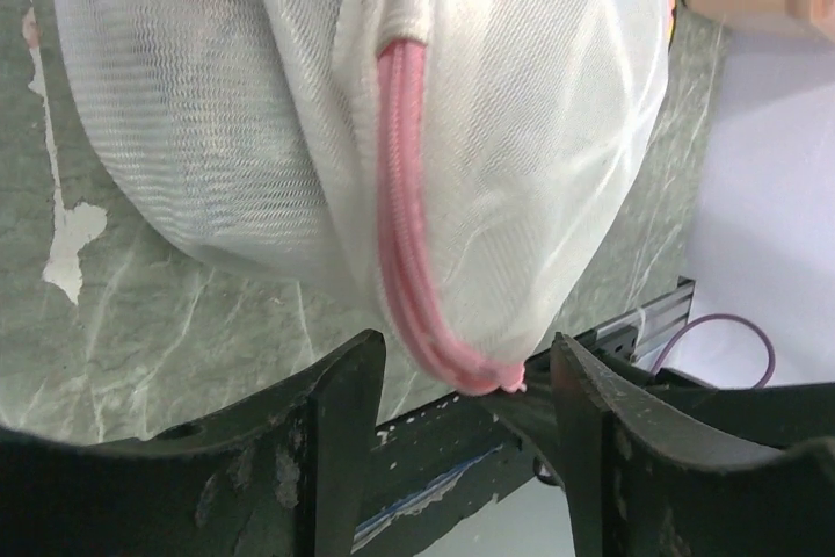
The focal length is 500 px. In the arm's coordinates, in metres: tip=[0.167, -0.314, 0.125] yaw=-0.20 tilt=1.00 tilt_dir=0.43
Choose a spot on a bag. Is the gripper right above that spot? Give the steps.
Bag: pixel (380, 150)
Where the gripper would land: (466, 340)
Gap right in the image ~ -0.030 m
Gap up in the image ~ 0.058 m
Image right, in the arm's axes = (cos(yaw), sin(yaw)) = (cos(-0.20), sin(-0.20)) = (0.980, -0.199)
Image up, in the arm's axes = (-sin(yaw), cos(yaw)) = (0.199, 0.980)
Move = gap right * image right + gap up * image up = -0.030 * (0.980, -0.199) + 0.058 * (0.199, 0.980) = (-0.018, 0.063) m
Goal = tip + move = (0.167, -0.314) + (-0.018, 0.063) = (0.149, -0.251) m
Distance to move = sqrt((-0.018)**2 + 0.063**2) = 0.066 m
Lined up (within 0.02 m)? 0.066 >= 0.02, so no
